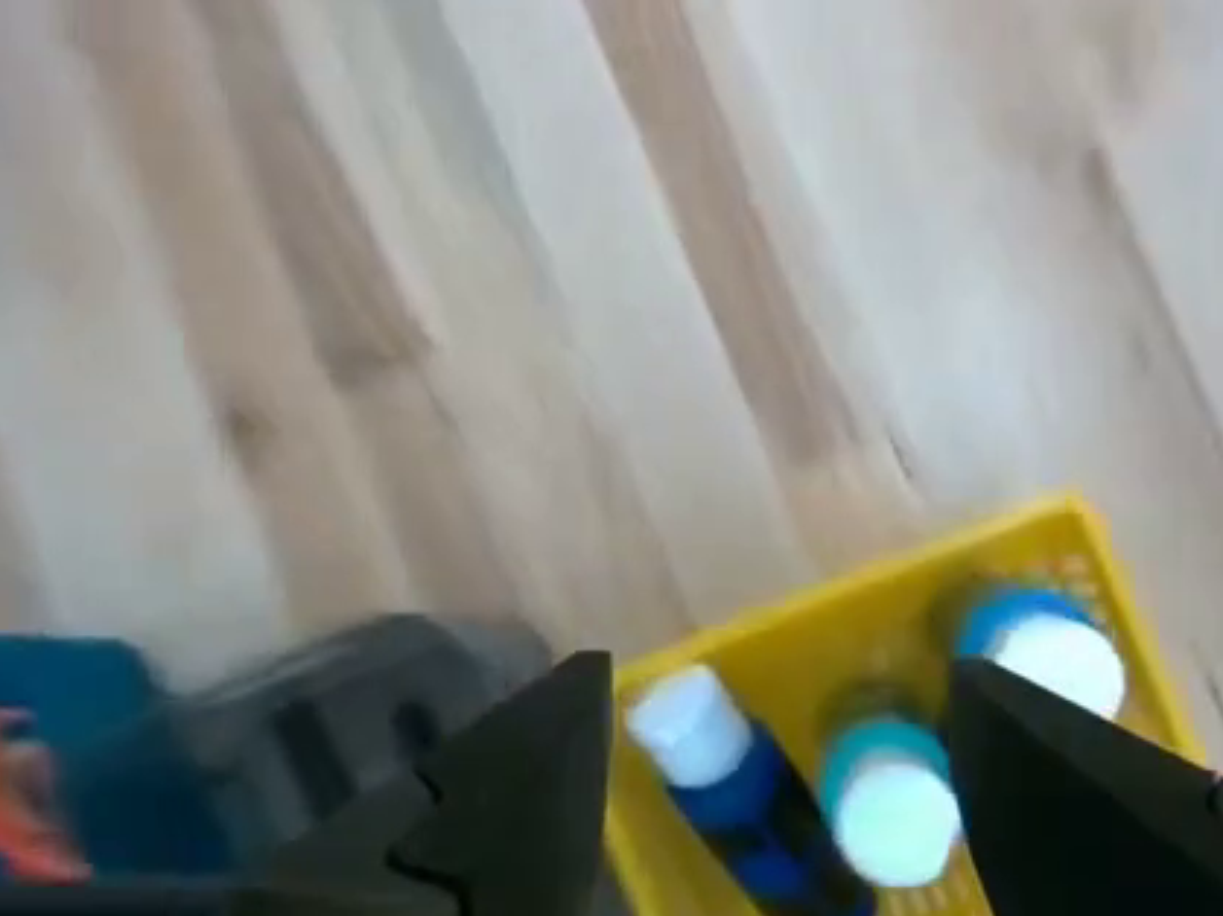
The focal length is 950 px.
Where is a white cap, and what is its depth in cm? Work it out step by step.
Position in the image: (687, 724)
Edges: (657, 683), (725, 774)
Span in the image = √((725 - 657)² + (774 - 683)²) = 114 px
True span ≈ 3.0 cm
Depth = focal length · true span / span in the image = 950 · 3.0 / 114 = 25.0 cm
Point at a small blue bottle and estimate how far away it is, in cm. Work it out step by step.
Position in the image: (734, 783)
Edges: (712, 847), (800, 779)
Span in the image = √((800 - 712)² + (847 - 779)²) = 111 px
True span ≈ 3.0 cm
Depth = focal length · true span / span in the image = 950 · 3.0 / 111 = 25.7 cm
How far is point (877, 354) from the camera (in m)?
0.30
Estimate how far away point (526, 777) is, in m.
0.07
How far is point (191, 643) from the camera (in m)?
0.34
